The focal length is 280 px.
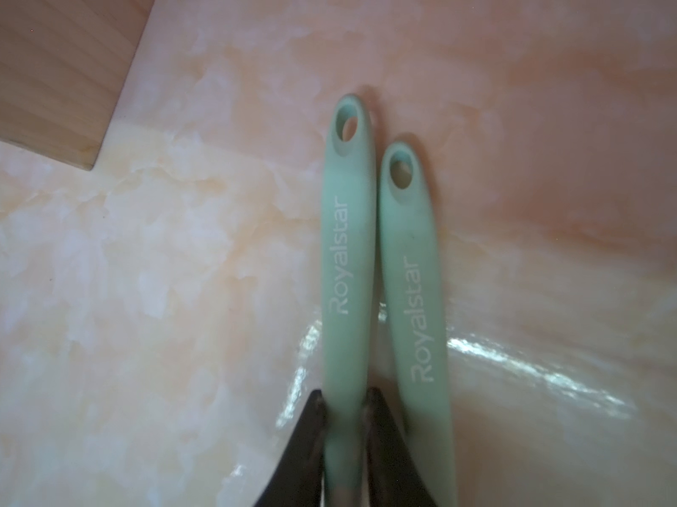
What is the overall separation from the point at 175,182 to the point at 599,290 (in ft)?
0.549

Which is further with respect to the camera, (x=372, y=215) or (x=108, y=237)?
(x=108, y=237)

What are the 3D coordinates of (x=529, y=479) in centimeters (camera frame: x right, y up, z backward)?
(5.8, -6.4, -8.8)

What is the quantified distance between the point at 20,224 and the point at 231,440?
15.5 centimetres

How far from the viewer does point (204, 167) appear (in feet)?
0.418

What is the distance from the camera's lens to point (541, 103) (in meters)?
0.098

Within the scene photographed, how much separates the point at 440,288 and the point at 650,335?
61mm

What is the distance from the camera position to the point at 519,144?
0.322ft

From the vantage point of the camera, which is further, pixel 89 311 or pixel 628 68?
pixel 89 311

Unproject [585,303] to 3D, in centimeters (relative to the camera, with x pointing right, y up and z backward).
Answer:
(7.8, -1.5, -8.9)

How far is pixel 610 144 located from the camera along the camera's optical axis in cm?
9.2

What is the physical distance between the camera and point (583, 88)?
0.095m

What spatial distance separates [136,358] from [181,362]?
0.023 metres

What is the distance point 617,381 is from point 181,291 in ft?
0.517

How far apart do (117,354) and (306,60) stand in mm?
146

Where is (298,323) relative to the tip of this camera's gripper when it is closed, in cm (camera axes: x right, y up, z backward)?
(-1.7, 2.3, -1.3)

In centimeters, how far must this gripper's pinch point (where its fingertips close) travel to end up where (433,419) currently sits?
2.9

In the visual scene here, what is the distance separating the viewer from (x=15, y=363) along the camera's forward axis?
14.1cm

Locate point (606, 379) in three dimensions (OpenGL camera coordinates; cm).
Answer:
(8.1, -3.5, -8.6)

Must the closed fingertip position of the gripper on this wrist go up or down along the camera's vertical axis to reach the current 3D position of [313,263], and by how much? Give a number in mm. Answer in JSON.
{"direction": "up", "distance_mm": 44}

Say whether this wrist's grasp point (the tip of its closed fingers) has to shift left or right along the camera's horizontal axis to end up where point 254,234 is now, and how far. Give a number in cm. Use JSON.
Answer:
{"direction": "left", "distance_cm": 3.7}

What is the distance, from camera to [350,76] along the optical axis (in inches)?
4.56

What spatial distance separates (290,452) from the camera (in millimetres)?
71

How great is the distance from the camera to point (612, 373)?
86 millimetres

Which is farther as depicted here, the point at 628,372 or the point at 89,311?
the point at 89,311
